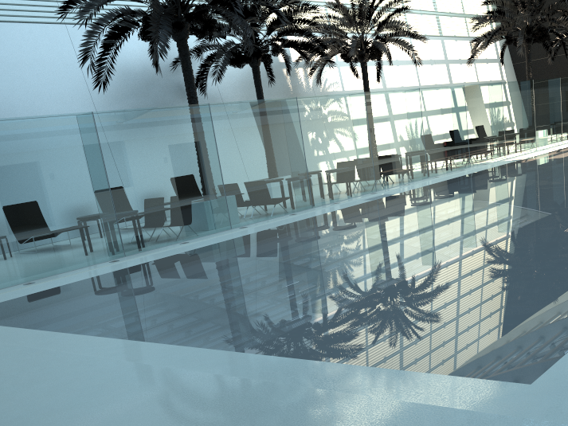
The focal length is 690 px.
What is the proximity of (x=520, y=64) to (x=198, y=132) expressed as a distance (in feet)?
105

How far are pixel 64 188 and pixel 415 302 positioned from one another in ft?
26.2

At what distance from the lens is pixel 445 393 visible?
418 centimetres

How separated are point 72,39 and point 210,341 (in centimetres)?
1693

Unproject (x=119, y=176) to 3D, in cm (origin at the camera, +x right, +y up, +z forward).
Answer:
(-307, 64, 1359)

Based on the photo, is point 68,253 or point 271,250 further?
point 68,253

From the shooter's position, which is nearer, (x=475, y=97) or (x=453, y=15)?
(x=475, y=97)

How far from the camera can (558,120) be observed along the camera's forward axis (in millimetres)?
29787

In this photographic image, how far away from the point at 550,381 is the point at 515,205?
9.18m

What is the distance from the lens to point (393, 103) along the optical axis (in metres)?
20.6

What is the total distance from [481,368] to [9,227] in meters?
9.44

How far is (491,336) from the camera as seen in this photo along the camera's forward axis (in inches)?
207

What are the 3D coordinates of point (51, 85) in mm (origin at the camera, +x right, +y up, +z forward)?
(-6309, 3350, 20428)

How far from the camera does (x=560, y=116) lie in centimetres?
3000

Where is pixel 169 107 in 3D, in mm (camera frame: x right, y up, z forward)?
(-2250, 2027, 14595)

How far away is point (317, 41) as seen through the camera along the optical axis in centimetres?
2233

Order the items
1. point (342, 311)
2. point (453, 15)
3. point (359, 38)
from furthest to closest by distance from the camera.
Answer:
point (453, 15)
point (359, 38)
point (342, 311)

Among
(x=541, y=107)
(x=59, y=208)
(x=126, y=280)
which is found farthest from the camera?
(x=541, y=107)

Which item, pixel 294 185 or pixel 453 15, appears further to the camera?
pixel 453 15

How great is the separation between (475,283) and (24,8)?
56.5 feet

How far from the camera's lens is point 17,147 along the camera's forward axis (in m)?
12.2

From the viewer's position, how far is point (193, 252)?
43.0 feet

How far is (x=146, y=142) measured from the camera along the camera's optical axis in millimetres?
14121
